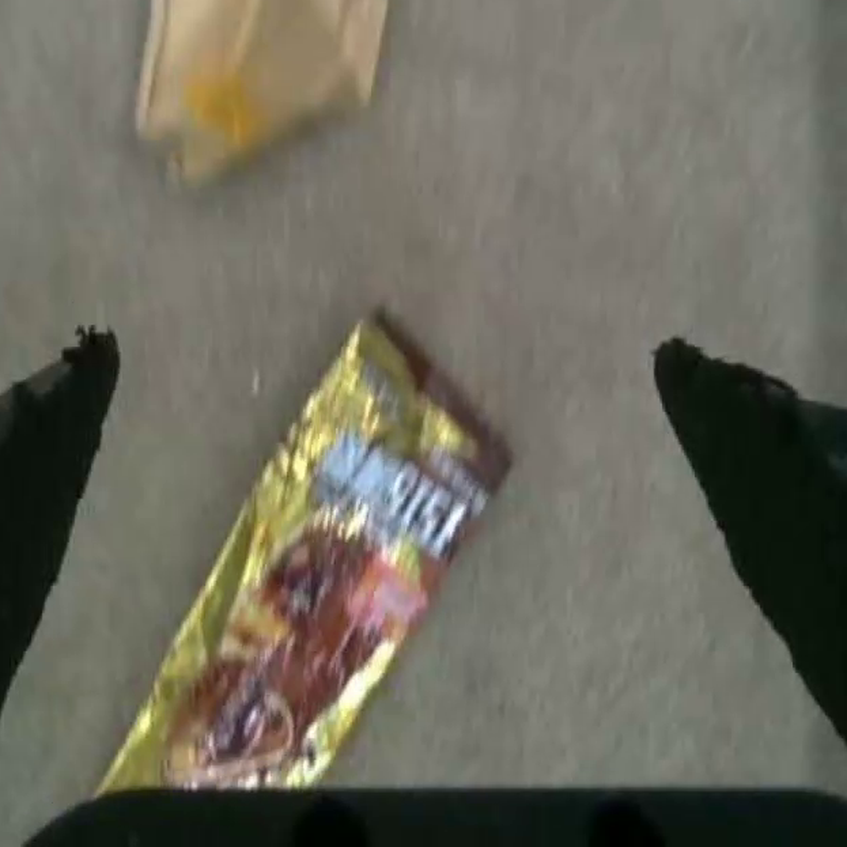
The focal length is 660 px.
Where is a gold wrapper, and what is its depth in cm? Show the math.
Location: (322, 577)
Opposite edges: (224, 542), (398, 648)
Span in the image = sqrt((398 - 224)^2 + (648 - 542)^2) = 204 px
Physical span: about 7.0 cm
Distance from the camera = focal length * physical span / span in the image = 660 * 7.0 / 204 = 22.6 cm
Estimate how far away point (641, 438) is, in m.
0.268
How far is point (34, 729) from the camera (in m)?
0.229
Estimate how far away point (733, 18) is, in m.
0.288
